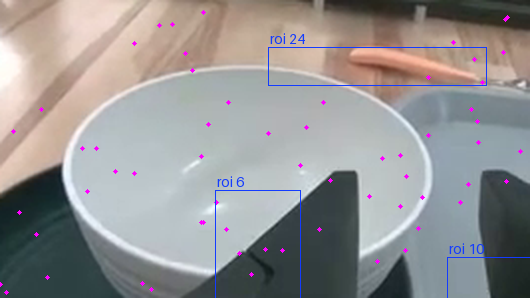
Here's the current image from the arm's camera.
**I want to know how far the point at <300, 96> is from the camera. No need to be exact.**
33 cm

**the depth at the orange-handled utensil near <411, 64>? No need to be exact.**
54 cm

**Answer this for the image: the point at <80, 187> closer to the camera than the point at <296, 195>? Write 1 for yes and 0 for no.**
1

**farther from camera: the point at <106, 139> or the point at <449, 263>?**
The point at <449, 263>

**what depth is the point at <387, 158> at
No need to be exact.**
30 cm

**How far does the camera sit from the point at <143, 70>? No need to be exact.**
52 cm

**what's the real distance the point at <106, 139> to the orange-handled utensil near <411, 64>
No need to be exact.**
32 cm

